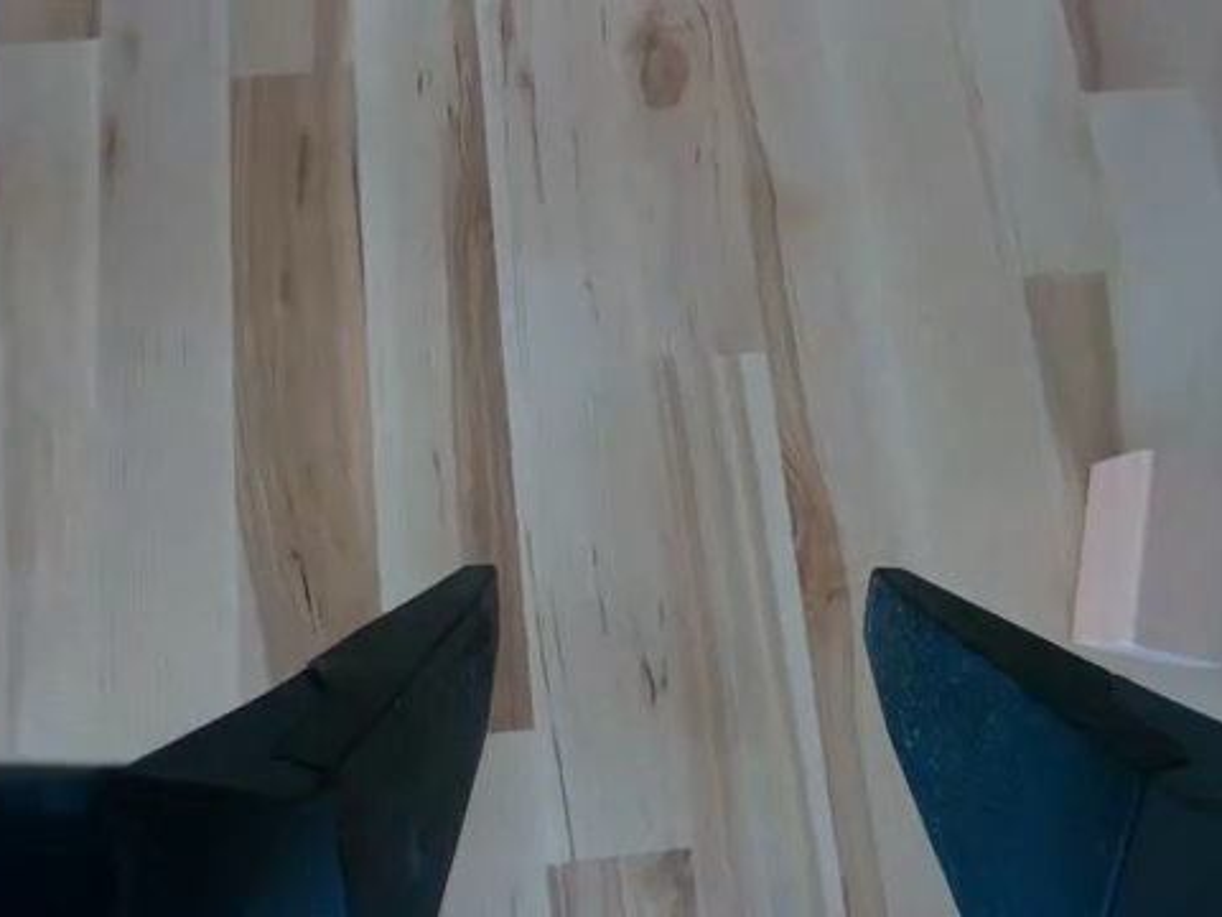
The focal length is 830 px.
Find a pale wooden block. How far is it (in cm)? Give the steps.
Pixel: (1151, 599)
Opposite edges: (1144, 657), (1169, 455)
Size in the image = √((1169 - 1144)² + (657 - 455)²) = 204 px
Actual size ≈ 6.0 cm
Distance = focal length · actual size / size in the image = 830 · 6.0 / 204 = 24.4 cm
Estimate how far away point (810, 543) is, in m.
0.262
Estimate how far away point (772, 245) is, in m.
0.280
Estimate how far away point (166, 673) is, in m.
0.245
